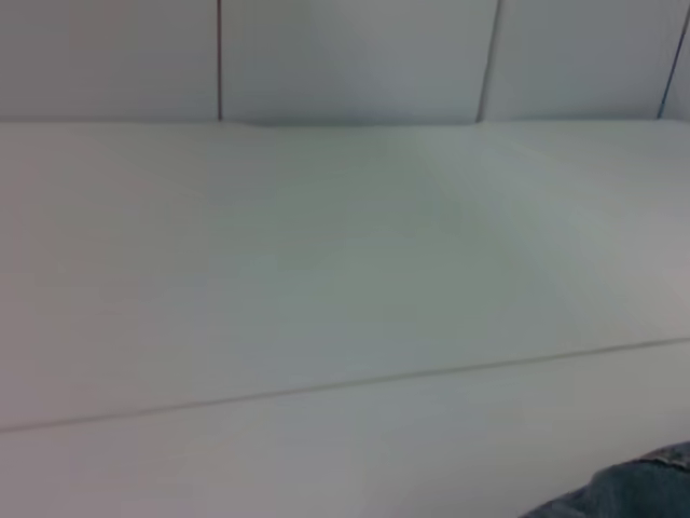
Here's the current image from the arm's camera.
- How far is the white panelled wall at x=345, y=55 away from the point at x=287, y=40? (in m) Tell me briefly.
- Best guess: 0.085m.
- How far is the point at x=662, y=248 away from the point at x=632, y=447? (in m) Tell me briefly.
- Best guess: 0.316m.
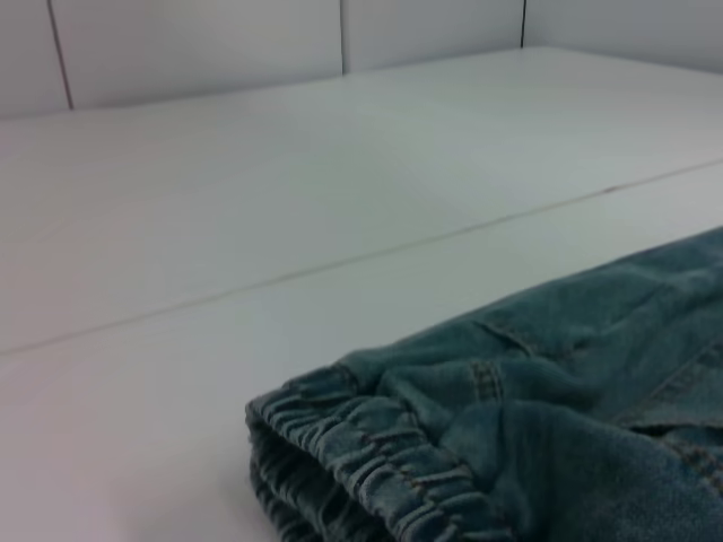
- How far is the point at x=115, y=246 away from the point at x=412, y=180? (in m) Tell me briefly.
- Best guess: 0.254m.
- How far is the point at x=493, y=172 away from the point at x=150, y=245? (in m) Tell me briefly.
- Best guess: 0.303m.
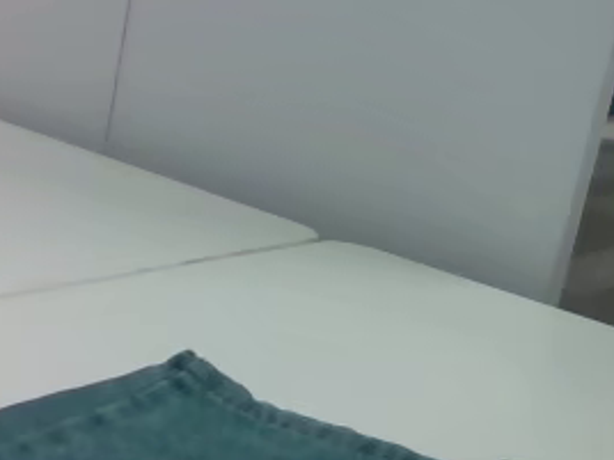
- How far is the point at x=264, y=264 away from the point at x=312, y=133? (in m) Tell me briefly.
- Best guess: 0.215m.
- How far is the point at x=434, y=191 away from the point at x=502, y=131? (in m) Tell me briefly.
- Best guess: 0.068m.
